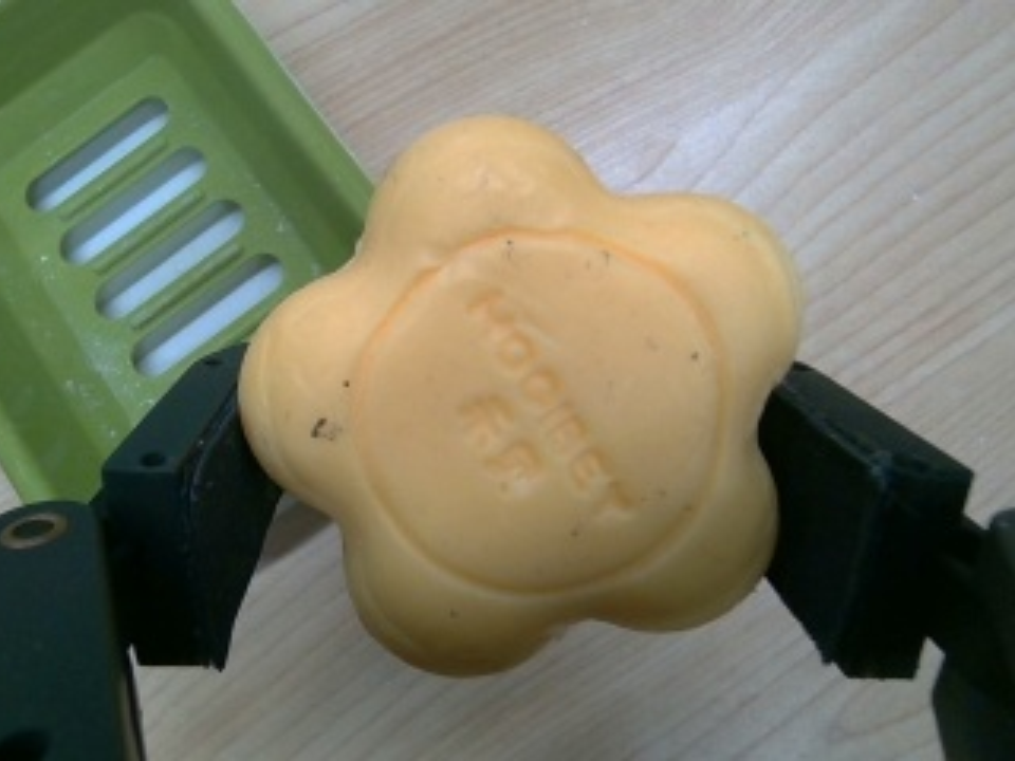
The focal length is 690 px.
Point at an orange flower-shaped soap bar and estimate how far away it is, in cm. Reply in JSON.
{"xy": [505, 385], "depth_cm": 5.9}
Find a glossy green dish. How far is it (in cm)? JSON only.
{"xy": [106, 185], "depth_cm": 17.3}
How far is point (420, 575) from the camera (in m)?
0.061
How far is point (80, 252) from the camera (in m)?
0.172
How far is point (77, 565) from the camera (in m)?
0.061
